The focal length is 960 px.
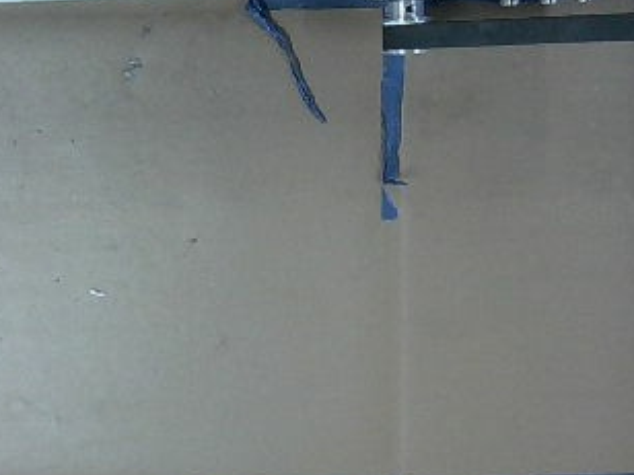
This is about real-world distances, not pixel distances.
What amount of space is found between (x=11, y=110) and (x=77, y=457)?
0.173 meters

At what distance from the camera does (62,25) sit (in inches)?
16.92

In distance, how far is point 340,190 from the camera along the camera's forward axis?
0.446m

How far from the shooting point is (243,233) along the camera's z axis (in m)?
0.451

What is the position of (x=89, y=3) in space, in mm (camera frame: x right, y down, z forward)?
(-101, -105, 427)

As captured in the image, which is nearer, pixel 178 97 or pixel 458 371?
pixel 178 97

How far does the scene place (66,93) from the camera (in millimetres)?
436

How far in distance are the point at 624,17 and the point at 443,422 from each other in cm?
21.3

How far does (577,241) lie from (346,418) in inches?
5.52

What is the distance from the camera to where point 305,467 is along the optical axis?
476mm

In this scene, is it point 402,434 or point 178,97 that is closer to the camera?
point 178,97

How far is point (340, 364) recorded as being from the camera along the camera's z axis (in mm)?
465

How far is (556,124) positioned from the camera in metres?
0.439

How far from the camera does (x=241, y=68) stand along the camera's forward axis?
17.08 inches

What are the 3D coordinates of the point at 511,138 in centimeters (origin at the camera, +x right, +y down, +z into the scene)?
(8.9, -4.5, 44.0)

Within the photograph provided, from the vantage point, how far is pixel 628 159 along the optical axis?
0.443 m

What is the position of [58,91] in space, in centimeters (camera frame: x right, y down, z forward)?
(-11.7, -6.6, 43.6)

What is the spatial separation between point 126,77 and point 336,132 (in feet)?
0.323

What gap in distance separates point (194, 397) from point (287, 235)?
94 millimetres

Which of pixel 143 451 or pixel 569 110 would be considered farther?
pixel 143 451

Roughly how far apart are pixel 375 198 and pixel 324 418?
4.43 inches
